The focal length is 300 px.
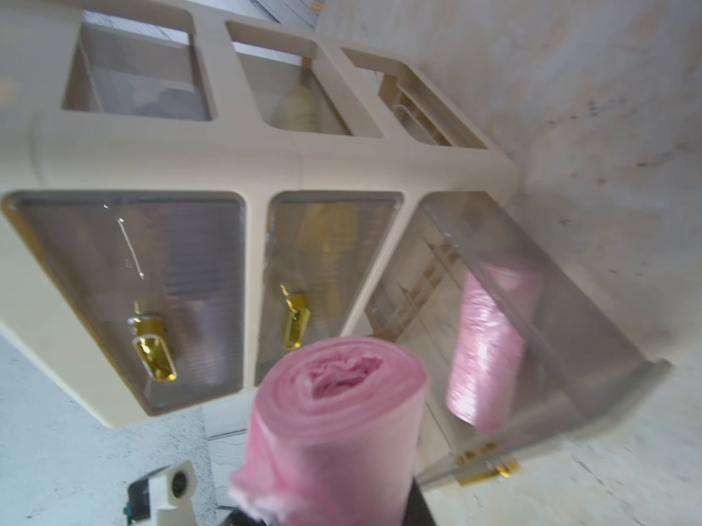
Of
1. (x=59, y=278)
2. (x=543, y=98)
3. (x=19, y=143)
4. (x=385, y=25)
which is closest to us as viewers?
(x=19, y=143)

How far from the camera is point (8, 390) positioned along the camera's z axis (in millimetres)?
473

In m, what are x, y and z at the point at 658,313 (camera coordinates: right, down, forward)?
(0.137, 0.021, 0.128)

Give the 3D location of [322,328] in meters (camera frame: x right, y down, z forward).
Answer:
(-0.021, 0.047, 0.220)

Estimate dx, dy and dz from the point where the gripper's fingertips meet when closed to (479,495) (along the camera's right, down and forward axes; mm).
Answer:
(104, 124, 140)

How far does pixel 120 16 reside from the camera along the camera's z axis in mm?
158

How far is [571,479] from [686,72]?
7.69 inches

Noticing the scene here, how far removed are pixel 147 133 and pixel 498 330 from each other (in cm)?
16.8

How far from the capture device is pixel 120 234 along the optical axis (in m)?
0.107

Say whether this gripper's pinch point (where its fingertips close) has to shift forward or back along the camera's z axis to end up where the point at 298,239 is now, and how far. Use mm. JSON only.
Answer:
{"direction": "forward", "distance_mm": 48}

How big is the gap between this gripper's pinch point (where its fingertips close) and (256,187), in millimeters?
91

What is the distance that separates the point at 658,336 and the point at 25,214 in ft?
0.795

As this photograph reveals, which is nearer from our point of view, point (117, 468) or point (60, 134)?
point (60, 134)

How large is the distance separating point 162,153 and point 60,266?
2.22 inches

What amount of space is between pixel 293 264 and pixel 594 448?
7.39 inches

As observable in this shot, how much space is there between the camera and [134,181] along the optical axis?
94 millimetres

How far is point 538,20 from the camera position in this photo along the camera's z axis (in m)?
0.164

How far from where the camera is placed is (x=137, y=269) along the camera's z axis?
0.121 m

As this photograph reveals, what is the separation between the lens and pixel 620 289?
0.459 ft

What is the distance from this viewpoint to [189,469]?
27.6 centimetres

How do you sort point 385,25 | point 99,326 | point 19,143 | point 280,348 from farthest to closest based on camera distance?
1. point 385,25
2. point 280,348
3. point 99,326
4. point 19,143

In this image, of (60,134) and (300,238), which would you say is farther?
(300,238)

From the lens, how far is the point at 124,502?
1.663ft

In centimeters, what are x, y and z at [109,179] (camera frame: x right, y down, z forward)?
(-7.3, -2.3, 9.1)

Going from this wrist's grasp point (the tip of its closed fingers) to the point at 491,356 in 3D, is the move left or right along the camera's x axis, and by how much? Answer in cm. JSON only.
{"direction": "right", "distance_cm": 7.5}

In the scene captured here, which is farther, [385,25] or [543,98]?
[385,25]

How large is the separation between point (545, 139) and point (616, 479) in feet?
0.567
